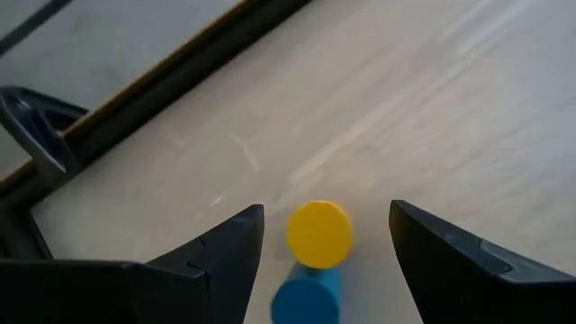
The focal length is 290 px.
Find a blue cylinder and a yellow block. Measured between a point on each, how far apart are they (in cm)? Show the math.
Blue cylinder: pixel (307, 298), depth ≈ 12.3 cm
Yellow block: pixel (319, 230), depth ≈ 12.4 cm
Offset in the image plane ≈ 2.9 cm
Depth offset = 12.4 - 12.3 = 0.1 cm
Distance = √(offset in the image plane² + depth offset²) = √(2.9² + 0.1²) = 2.9 cm
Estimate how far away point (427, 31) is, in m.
0.19
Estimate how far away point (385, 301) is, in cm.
17.4
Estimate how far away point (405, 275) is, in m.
0.09
